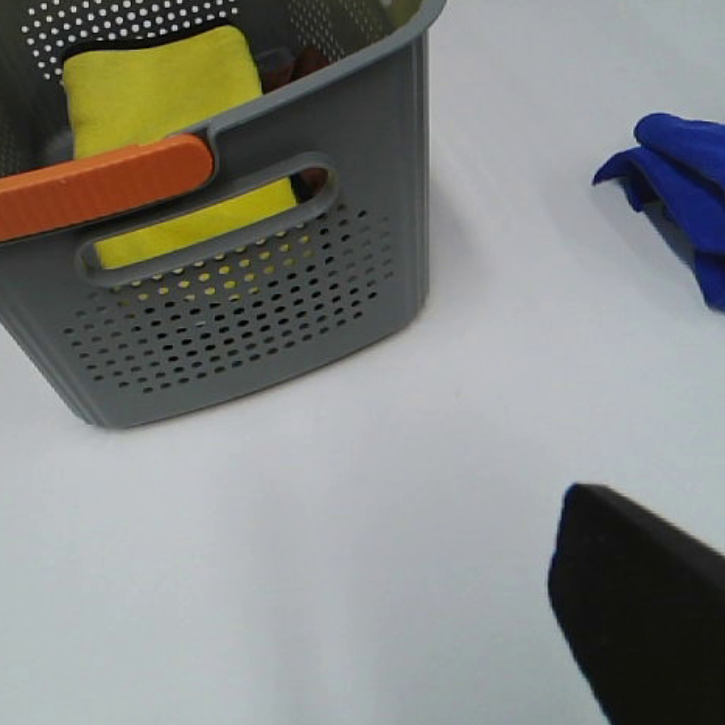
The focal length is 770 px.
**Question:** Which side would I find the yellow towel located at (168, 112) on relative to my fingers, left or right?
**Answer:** Looks like left.

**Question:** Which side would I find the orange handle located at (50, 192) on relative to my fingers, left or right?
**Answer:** Looks like left.

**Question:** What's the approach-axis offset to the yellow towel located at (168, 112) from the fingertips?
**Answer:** The yellow towel located at (168, 112) is 0.440 m ahead.

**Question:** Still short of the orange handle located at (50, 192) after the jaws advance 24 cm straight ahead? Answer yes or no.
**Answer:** no

